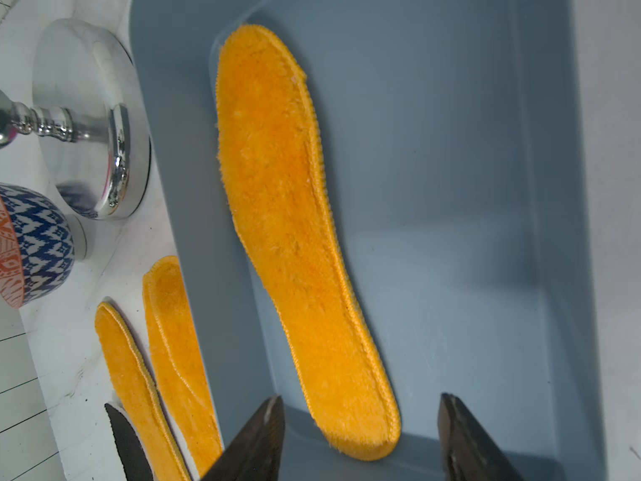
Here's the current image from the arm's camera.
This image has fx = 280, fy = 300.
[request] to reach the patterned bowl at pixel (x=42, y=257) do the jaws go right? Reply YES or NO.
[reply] NO
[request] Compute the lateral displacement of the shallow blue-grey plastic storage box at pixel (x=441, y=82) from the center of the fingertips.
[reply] Right: 3.2 cm
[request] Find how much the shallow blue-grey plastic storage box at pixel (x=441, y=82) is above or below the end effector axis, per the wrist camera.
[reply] Up: 9.4 cm
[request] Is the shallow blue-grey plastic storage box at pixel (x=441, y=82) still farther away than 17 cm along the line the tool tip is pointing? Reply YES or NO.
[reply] NO
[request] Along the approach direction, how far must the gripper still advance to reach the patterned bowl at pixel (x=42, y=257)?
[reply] About 16.6 cm
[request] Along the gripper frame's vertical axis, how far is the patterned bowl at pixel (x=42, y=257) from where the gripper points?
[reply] Down: 3.3 cm
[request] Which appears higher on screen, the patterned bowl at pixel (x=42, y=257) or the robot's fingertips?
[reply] The patterned bowl at pixel (x=42, y=257)
